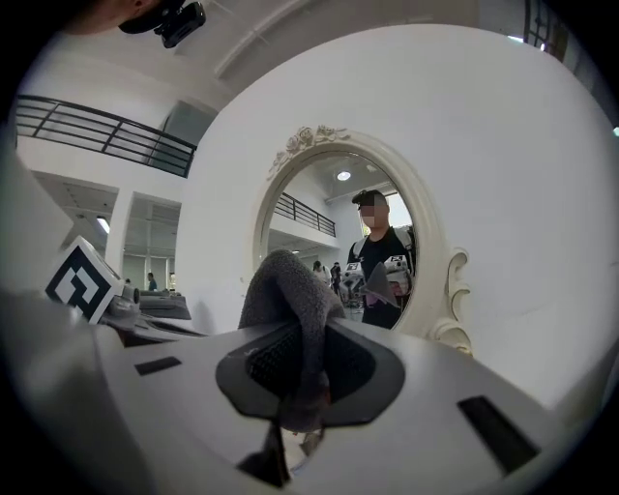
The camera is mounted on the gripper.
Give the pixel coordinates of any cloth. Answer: column 290, row 291
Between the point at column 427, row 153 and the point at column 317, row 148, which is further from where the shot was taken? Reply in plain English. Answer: The point at column 317, row 148 is deeper.
